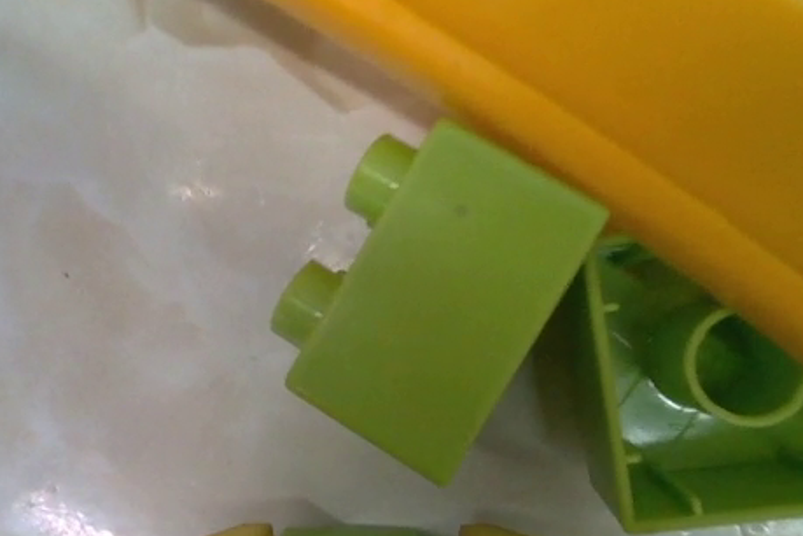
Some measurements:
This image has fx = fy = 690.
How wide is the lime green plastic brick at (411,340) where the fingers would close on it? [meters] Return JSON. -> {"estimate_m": 0.019}
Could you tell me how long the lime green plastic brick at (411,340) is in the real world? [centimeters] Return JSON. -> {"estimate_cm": 3.1}
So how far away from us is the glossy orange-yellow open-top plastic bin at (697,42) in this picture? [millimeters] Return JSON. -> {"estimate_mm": 54}
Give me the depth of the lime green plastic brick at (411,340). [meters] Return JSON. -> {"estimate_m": 0.068}
